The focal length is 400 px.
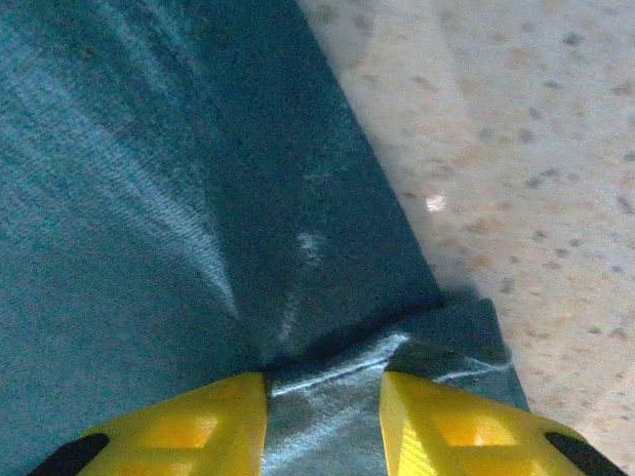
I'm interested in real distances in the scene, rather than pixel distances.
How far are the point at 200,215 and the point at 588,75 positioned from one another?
70 mm

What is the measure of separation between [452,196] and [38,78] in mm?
71

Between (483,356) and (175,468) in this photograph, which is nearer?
(175,468)

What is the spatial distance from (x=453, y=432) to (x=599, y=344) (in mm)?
53

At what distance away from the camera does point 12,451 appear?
0.323 ft

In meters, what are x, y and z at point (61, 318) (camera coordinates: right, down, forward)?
(-0.052, 0.016, 0.081)

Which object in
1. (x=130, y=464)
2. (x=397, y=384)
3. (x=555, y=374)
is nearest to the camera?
(x=130, y=464)

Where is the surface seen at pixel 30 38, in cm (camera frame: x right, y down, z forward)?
(-4.2, -2.9, 5.8)

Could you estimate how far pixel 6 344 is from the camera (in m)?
0.08

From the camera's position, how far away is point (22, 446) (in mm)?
98

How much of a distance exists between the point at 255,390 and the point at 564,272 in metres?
0.07

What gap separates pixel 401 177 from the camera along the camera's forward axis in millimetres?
72

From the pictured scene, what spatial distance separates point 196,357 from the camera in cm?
8.8

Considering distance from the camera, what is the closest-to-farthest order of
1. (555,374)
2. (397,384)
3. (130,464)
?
1. (130,464)
2. (397,384)
3. (555,374)

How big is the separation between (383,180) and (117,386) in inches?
2.97

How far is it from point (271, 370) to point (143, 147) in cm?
5.5

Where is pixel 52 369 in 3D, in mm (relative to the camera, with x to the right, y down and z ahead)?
(-58, 29, 87)

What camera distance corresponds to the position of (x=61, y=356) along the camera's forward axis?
0.09m

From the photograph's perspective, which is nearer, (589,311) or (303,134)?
(303,134)

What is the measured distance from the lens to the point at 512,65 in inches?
2.53

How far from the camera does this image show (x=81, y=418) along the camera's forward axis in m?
0.10

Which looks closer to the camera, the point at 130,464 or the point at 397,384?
the point at 130,464

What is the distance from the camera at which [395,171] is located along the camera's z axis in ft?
0.23
